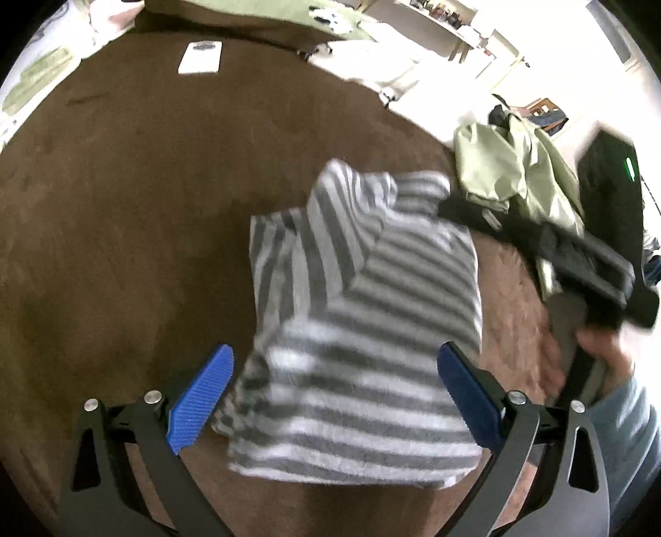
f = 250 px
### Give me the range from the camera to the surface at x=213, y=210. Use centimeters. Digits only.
23.0

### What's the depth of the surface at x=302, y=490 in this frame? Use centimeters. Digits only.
16.0

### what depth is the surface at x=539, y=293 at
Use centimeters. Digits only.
43.7

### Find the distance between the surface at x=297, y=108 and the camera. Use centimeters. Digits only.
33.4

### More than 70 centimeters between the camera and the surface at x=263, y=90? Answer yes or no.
No

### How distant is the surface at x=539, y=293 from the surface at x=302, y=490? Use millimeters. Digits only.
594

